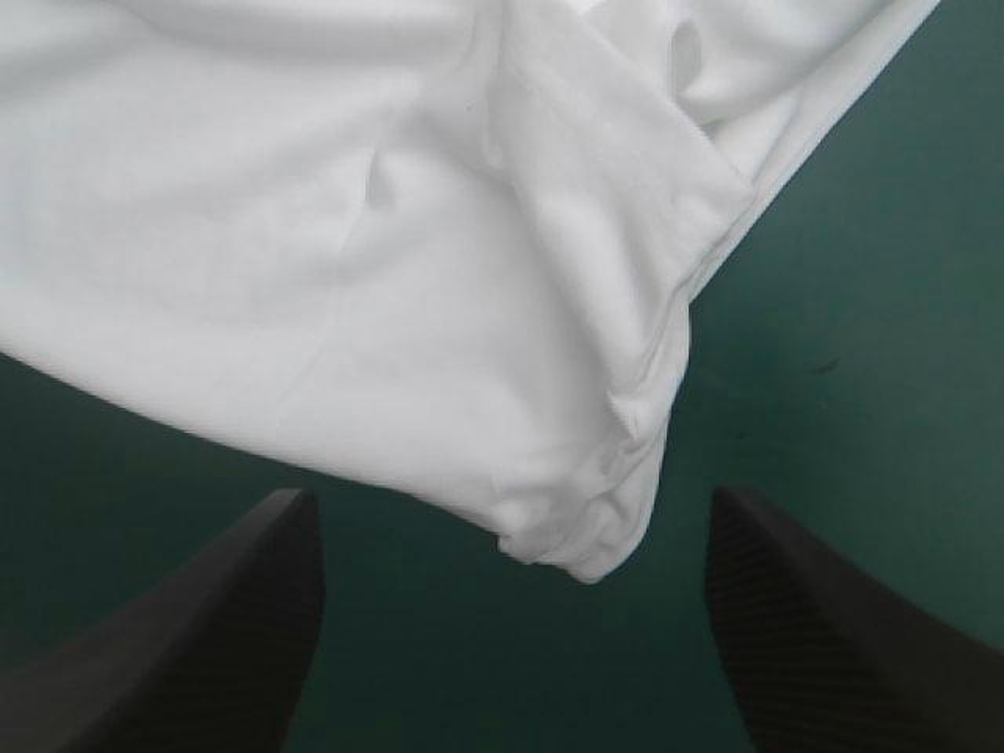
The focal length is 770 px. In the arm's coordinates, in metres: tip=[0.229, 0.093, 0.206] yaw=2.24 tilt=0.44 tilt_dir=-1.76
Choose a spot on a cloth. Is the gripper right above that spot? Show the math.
Cloth: pixel (396, 243)
Where the gripper would land: (606, 447)
Offset right in the picture ≈ -0.080 m
Offset up in the picture ≈ 0.059 m
Picture right, in the arm's axes = (cos(yaw), sin(yaw)) = (cos(2.24), sin(2.24)) = (-0.620, 0.784)
Picture up, in the arm's axes = (-sin(yaw), cos(yaw)) = (-0.784, -0.620)
Move = offset right * picture right + offset up * picture up = -0.080 * (-0.620, 0.784) + 0.059 * (-0.784, -0.620) = (0.003, -0.099) m
New position = tip + move = (0.229, 0.093) + (0.003, -0.099) = (0.232, -0.006) m
Length of the move = sqrt(0.003^2 + (-0.099)^2) = 0.099 m
Lined up (within 0.02 m)? 0.099 >= 0.02, so no
